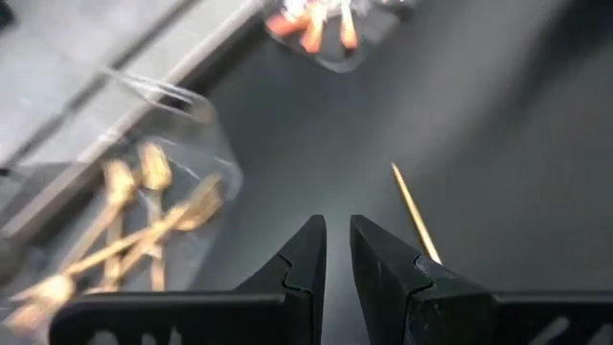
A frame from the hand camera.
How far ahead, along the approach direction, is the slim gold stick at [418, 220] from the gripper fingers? approximately 17.4 cm
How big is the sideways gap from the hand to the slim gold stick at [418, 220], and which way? 9.6 cm right
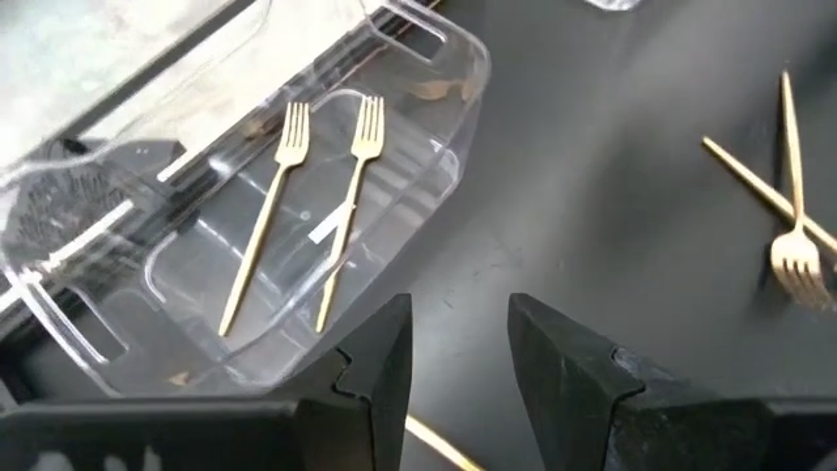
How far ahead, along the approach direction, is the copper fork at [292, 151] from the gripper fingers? approximately 24.9 cm
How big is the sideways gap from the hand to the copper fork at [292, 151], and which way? 11.7 cm left
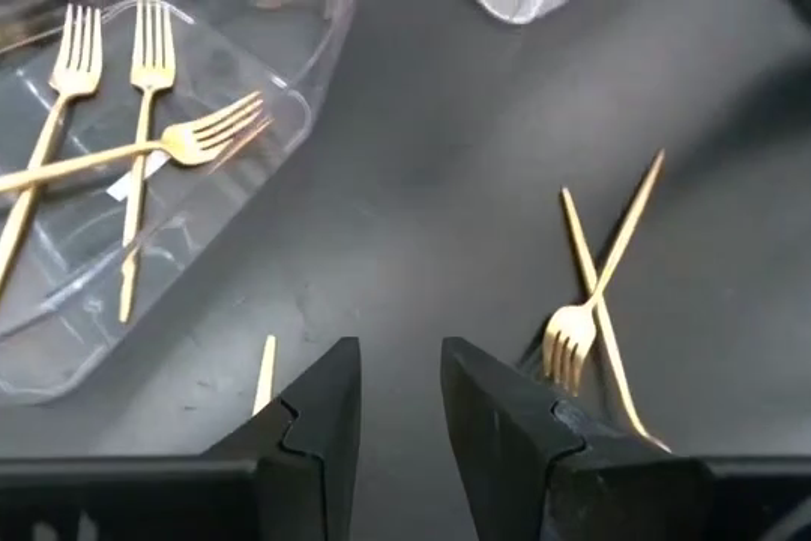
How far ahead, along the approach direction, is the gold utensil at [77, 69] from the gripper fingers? approximately 20.2 cm
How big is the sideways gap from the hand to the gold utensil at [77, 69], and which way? 17.1 cm left
